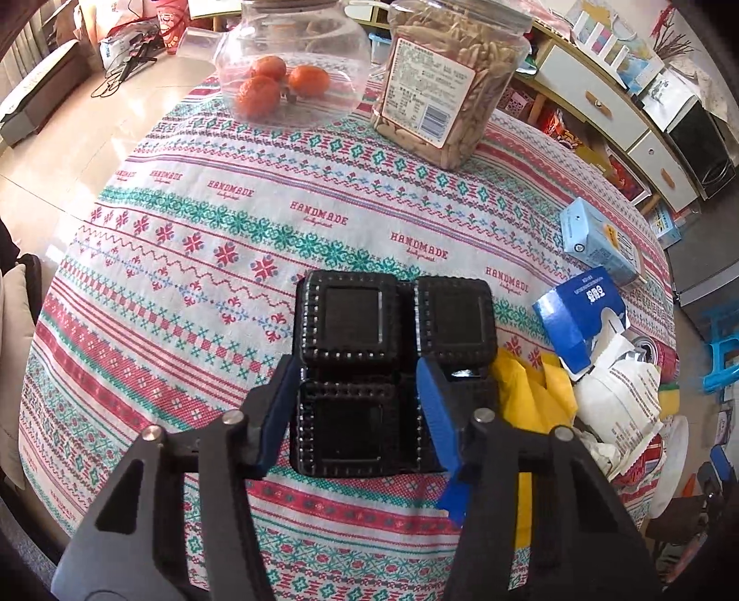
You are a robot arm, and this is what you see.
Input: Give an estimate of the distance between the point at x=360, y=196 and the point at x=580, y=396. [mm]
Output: roughly 220 mm
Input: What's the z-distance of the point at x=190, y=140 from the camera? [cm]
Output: roughly 20.0 cm
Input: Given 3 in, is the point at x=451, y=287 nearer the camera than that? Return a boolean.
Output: false
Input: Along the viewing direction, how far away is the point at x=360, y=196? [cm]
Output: roughly 19.5 cm
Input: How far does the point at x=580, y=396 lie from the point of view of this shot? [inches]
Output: roughly 5.8 in
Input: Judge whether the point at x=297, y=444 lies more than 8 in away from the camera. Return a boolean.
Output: false
